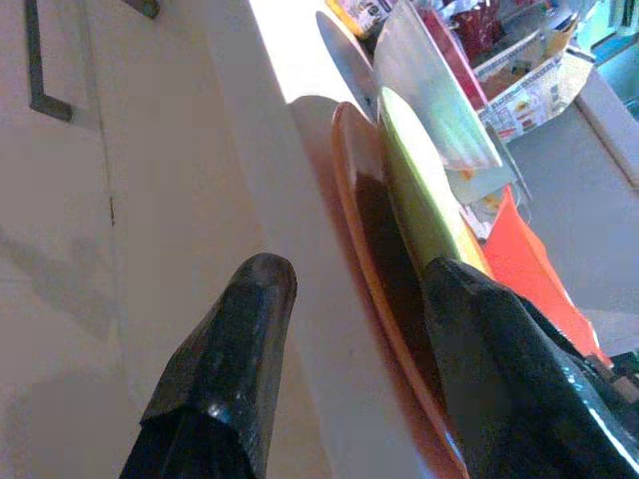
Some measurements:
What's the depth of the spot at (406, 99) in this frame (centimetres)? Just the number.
28.3

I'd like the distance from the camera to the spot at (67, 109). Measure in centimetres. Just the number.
34.9

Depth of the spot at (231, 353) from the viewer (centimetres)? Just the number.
6.3

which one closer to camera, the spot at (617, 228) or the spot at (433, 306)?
spot at (433, 306)

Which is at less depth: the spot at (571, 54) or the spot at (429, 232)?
spot at (429, 232)

